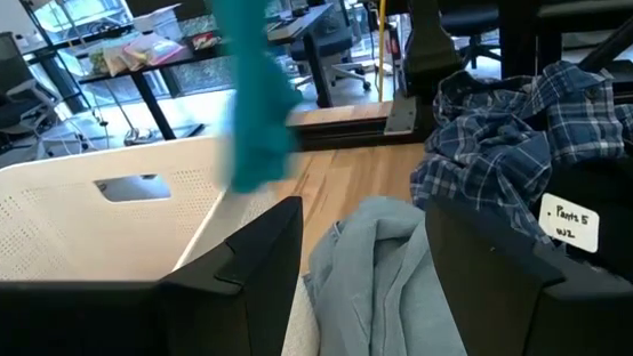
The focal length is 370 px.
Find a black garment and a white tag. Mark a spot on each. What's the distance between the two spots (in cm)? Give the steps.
Black garment: pixel (631, 188), depth ≈ 35.3 cm
White tag: pixel (569, 223), depth ≈ 30.5 cm
Offset in the image plane ≈ 9.5 cm
Depth offset = 35.3 - 30.5 = 4.8 cm
Total distance = √(offset in the image plane² + depth offset²) = √(9.5² + 4.8²) = 10.6 cm
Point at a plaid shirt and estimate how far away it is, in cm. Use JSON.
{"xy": [490, 156], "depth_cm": 31.9}
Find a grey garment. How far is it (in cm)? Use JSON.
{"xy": [376, 294], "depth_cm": 29.7}
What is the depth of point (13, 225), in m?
0.347
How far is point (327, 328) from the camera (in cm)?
31.1
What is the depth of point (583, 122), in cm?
38.3
